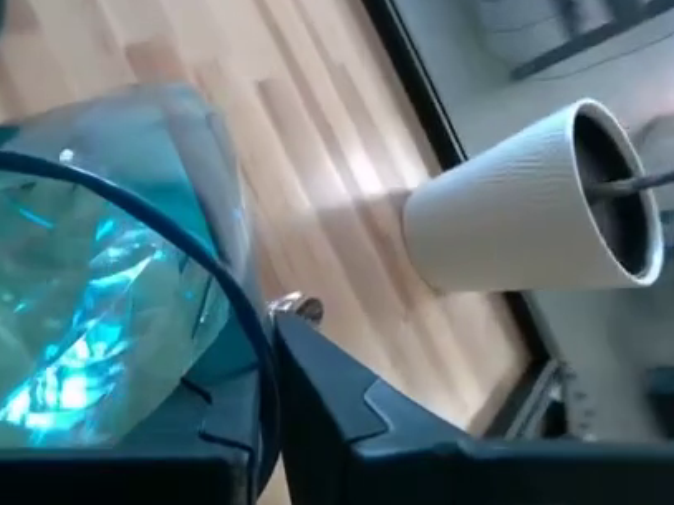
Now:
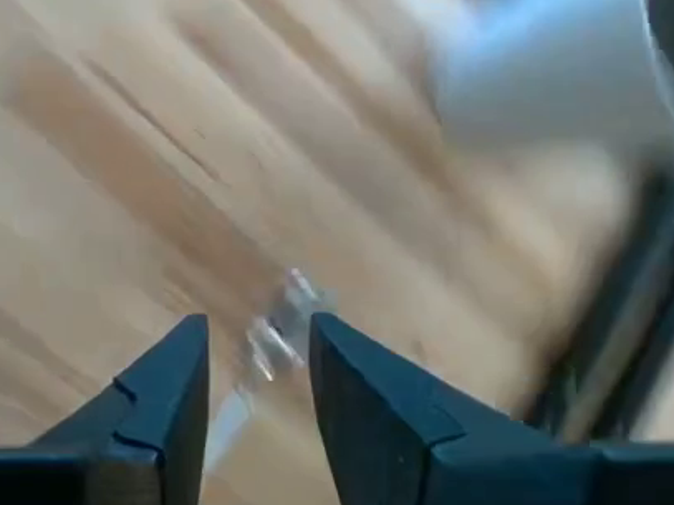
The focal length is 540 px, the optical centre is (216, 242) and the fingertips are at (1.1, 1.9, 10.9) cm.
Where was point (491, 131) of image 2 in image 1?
[446, 249]
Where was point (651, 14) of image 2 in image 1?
[579, 173]
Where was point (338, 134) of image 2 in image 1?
[354, 240]
